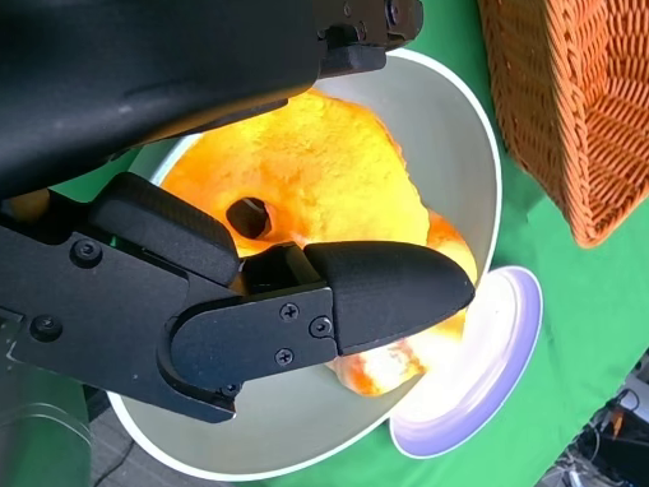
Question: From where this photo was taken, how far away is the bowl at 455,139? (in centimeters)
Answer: 24.6 cm

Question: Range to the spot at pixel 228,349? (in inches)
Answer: 4.3 in

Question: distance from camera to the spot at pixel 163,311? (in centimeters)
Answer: 10.4 cm

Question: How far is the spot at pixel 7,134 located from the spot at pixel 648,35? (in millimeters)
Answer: 456 mm

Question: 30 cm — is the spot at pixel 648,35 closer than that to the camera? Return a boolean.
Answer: false

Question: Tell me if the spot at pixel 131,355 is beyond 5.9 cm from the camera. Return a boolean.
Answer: true

